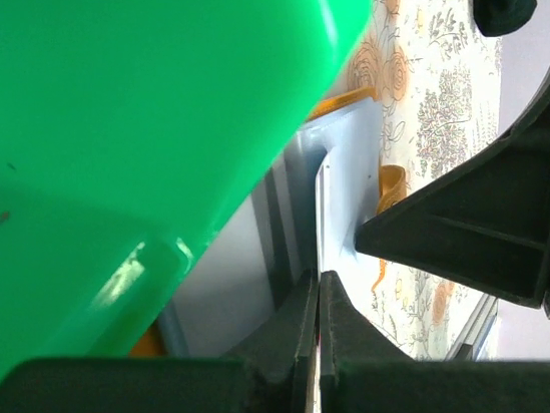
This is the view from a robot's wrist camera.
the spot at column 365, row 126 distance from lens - 19.7 centimeters
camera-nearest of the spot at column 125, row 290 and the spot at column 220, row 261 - the spot at column 125, row 290
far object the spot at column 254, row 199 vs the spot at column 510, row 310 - the spot at column 510, row 310
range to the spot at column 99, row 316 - 7.0 centimeters
